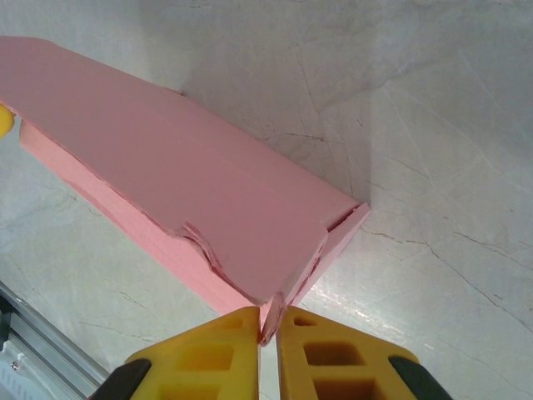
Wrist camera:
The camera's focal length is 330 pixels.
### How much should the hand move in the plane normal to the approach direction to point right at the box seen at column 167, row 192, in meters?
Aligning the claw with the box seen at column 167, row 192 in the gripper's own frame takes 0.029 m to the left and 0.033 m up.

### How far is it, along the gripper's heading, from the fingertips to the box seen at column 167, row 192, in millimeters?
18 mm ahead.

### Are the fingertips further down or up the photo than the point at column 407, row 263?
In the photo, the fingertips appear further down.

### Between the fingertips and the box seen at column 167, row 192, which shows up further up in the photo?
The box seen at column 167, row 192 is further up in the photo.

